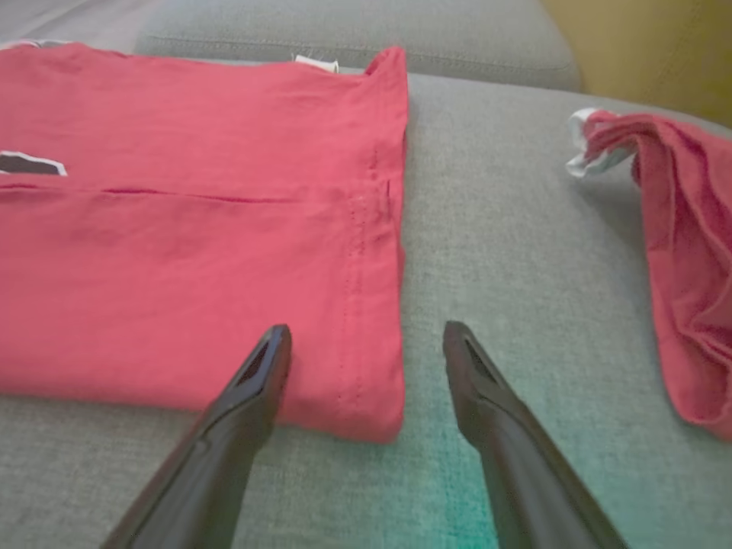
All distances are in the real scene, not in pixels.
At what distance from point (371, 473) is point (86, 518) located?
0.236 feet

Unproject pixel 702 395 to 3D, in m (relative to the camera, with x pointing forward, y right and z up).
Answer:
(0.108, 0.101, -0.036)

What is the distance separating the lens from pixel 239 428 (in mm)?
73

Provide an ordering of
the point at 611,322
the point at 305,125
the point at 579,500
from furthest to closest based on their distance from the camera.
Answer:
1. the point at 305,125
2. the point at 611,322
3. the point at 579,500

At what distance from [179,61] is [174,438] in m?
0.239

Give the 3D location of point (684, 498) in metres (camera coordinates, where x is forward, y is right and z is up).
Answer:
(0.098, 0.089, -0.062)

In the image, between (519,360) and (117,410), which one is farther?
(519,360)

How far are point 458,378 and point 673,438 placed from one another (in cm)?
7.8

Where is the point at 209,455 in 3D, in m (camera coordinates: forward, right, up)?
(0.065, -0.029, -0.033)

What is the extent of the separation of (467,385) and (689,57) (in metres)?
0.470

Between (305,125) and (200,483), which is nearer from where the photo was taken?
(200,483)

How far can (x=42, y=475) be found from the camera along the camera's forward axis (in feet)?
0.293

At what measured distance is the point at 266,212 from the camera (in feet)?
0.487

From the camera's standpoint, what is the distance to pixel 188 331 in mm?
114

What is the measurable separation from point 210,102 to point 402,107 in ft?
0.339

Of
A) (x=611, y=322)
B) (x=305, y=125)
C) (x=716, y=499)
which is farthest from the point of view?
(x=305, y=125)

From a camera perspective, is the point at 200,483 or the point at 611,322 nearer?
the point at 200,483

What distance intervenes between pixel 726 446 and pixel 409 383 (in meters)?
0.099

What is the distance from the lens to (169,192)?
151 mm

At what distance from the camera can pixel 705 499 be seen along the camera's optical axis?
98 millimetres

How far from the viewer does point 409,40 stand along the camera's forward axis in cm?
42.1

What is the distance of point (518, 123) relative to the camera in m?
0.233

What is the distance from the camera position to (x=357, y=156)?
0.573 feet
